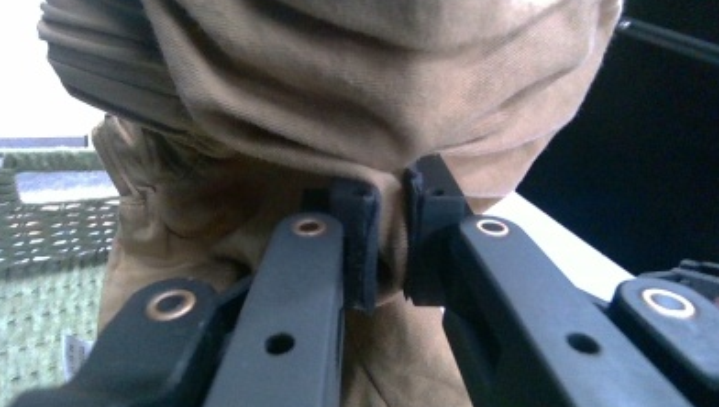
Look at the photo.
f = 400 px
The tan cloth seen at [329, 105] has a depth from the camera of 4 in.
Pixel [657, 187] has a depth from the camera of 44 in.
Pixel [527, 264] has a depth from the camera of 3 in.
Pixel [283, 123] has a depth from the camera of 4 in.
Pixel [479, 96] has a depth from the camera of 4 in.
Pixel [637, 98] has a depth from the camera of 44 in.
